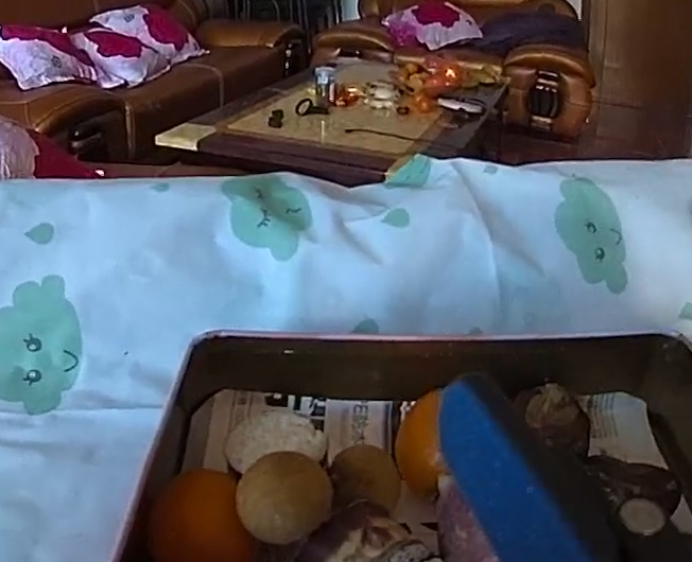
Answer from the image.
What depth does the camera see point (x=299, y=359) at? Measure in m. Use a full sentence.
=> The range from the camera to point (x=299, y=359) is 0.243 m.
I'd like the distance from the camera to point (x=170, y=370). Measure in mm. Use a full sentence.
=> In camera coordinates, point (x=170, y=370) has a depth of 276 mm.
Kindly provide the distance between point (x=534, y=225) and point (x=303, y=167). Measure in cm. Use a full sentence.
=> The segment joining point (x=534, y=225) and point (x=303, y=167) has a length of 123.7 cm.
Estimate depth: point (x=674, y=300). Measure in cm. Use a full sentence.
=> Point (x=674, y=300) appears at a camera distance of 33.5 cm.
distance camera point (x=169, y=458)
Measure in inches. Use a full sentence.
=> The camera sees point (x=169, y=458) at a depth of 7.8 in.
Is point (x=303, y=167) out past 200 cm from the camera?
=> no
